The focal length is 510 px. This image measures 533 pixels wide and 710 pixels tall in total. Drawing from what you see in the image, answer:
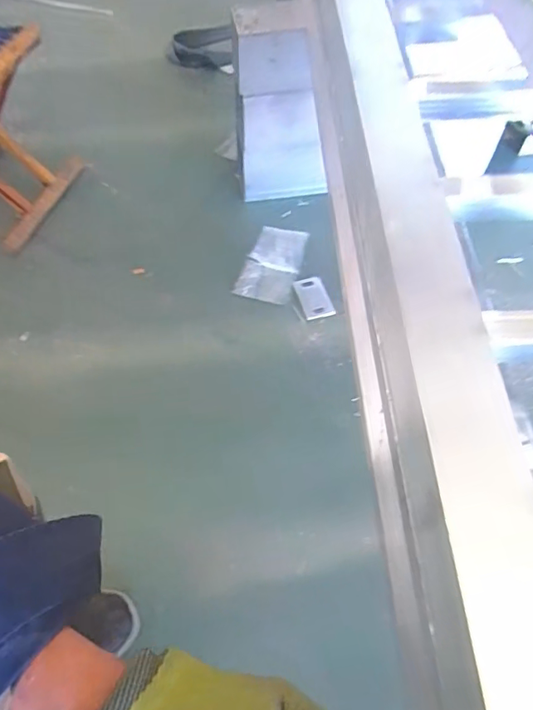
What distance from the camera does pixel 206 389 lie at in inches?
33.91

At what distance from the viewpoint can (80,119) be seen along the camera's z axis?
111.1 cm

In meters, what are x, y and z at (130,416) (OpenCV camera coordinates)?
(-0.227, 0.103, 0.835)

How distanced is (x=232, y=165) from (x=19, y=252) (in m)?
0.47

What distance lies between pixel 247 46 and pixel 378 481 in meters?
0.73

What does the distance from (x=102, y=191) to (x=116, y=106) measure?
18.9 cm

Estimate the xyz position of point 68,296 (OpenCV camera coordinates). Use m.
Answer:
(-0.375, -0.110, 0.950)

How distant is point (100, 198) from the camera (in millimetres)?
1055

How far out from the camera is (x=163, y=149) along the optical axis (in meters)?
1.15

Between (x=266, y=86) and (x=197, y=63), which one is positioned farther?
(x=197, y=63)

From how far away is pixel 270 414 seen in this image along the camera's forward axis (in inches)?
33.29

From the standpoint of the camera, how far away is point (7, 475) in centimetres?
36.3

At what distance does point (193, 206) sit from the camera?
1.06 meters

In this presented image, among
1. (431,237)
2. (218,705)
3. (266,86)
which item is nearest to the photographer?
(218,705)

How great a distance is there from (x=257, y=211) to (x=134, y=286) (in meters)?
0.29

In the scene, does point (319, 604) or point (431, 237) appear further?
point (319, 604)

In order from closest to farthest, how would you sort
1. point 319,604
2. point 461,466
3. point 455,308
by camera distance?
point 461,466 < point 455,308 < point 319,604

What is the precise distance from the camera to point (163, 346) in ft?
2.96

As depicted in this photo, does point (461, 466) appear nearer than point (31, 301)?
Yes

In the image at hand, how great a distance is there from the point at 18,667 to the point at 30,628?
16mm

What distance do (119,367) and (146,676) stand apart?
0.70 metres

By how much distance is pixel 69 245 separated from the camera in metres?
0.99

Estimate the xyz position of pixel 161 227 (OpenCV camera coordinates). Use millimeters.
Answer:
(-211, -252, 1022)
